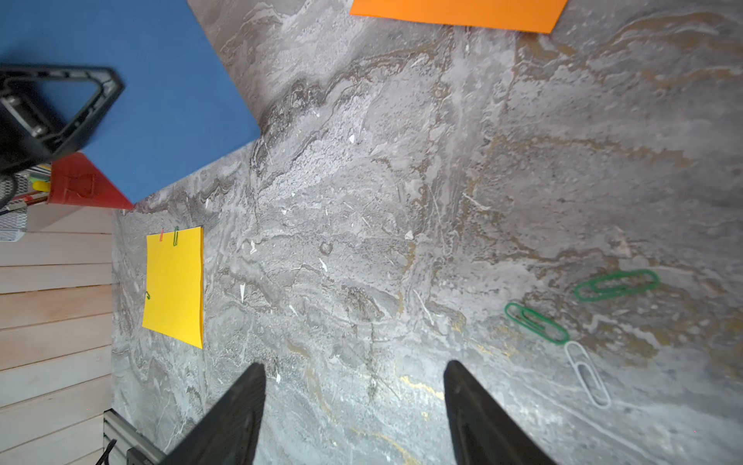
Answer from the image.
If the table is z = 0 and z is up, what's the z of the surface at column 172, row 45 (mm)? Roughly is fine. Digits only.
87

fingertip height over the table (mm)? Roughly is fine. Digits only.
85

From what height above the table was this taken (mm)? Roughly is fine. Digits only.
165

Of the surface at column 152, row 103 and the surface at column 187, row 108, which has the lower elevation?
surface at column 187, row 108

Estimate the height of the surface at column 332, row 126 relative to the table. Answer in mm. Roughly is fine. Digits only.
0

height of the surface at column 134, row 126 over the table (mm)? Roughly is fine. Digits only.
96

